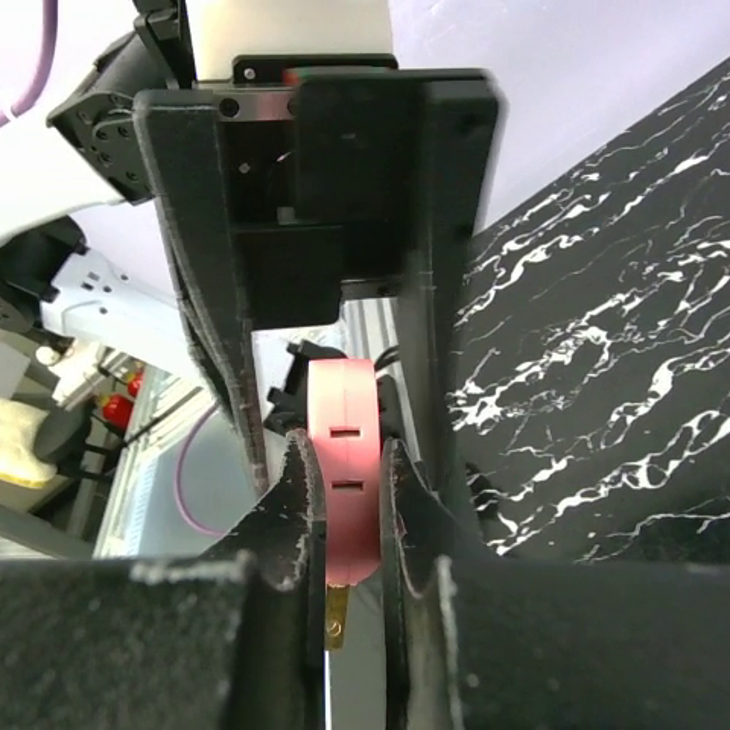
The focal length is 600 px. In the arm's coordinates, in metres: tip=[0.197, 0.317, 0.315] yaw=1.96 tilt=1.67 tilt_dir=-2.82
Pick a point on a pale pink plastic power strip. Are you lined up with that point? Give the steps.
Pale pink plastic power strip: at (344, 402)
Spot straight below the gripper: (357, 449)
Offset right in the picture ≈ 0.005 m, ignoring height (the point only appears left of the landing spot because of the viewpoint)
Offset up in the picture ≈ 0.003 m
Picture right, in the arm's axes = (cos(yaw), sin(yaw)) = (cos(1.96), sin(1.96)) = (-0.379, 0.925)
Picture up, in the arm's axes = (-sin(yaw), cos(yaw)) = (-0.925, -0.379)
Move = offset right × picture right + offset up × picture up = 0.005 × (-0.379, 0.925) + 0.003 × (-0.925, -0.379) = (-0.005, 0.003) m
Target = tip + move = (0.197, 0.317) + (-0.005, 0.003) = (0.192, 0.320) m
Distance to move = √((-0.005)² + 0.003²) = 0.006 m
Lined up (within 0.02 m)? 0.006 < 0.02, so yes
